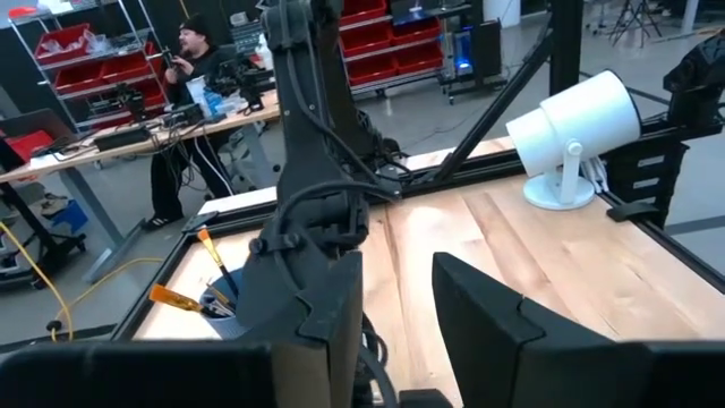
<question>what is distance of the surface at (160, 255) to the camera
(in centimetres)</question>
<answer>249.4 cm</answer>
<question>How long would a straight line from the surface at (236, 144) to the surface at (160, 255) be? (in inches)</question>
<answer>43.9 in</answer>
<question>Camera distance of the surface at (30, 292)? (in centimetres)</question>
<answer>242.6 cm</answer>
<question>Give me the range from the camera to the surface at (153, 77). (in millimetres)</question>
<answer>3657 mm</answer>
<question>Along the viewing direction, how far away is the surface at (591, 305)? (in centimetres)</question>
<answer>40.2 cm</answer>
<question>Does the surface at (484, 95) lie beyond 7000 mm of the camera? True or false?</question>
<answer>false</answer>
